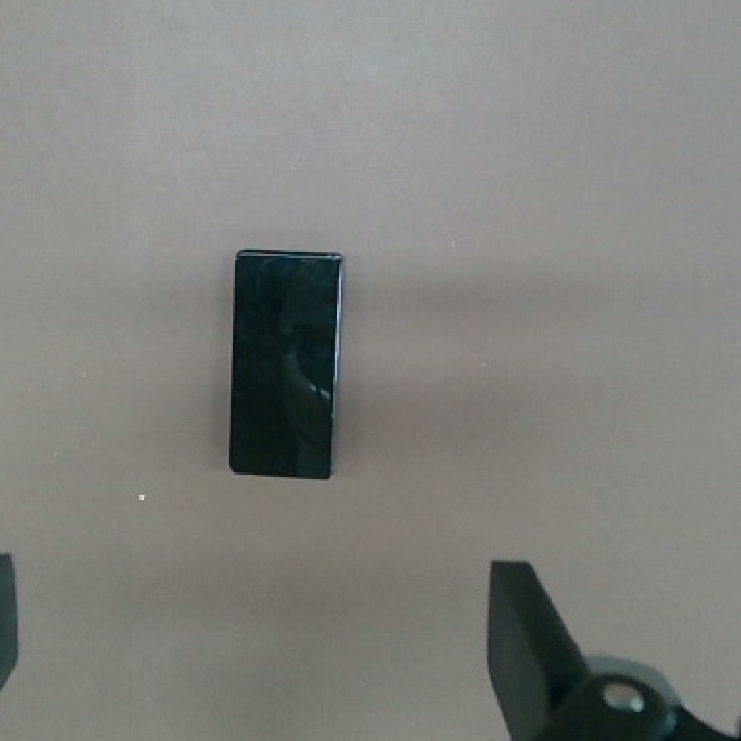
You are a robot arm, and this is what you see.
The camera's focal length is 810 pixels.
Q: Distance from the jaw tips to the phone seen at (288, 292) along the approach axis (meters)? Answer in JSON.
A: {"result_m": 0.379}
